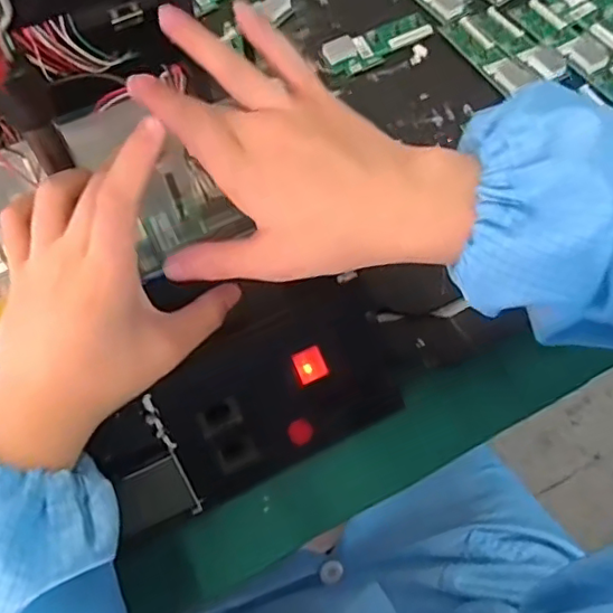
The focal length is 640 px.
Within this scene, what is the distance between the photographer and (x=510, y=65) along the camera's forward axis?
0.522 metres

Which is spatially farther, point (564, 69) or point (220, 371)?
point (564, 69)

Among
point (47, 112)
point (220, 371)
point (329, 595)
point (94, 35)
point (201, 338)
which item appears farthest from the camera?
point (329, 595)

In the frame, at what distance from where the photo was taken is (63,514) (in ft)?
0.908

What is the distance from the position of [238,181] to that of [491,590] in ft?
1.334

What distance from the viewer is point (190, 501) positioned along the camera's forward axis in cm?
38.3

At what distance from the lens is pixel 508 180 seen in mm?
275

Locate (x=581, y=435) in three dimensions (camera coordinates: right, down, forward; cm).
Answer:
(45.6, 21.3, 109.4)

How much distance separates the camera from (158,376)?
313mm

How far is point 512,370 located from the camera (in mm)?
419

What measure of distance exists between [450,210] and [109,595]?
248 mm

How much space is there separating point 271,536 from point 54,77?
38.2 centimetres

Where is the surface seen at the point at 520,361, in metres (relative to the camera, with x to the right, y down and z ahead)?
(0.137, 0.035, 0.418)

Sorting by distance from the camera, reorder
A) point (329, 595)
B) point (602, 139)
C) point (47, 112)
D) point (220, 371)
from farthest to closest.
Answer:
point (329, 595)
point (220, 371)
point (47, 112)
point (602, 139)

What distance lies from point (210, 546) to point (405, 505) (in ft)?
0.882

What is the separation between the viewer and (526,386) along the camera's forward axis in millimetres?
420

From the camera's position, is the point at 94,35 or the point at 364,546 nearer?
the point at 94,35

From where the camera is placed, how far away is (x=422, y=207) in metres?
0.290

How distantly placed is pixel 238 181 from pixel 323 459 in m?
0.203

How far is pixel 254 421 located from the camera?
15.24 inches

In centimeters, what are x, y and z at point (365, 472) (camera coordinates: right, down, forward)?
(3.8, 10.8, 42.6)

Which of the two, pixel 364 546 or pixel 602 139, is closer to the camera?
pixel 602 139

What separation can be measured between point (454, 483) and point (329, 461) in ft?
0.812
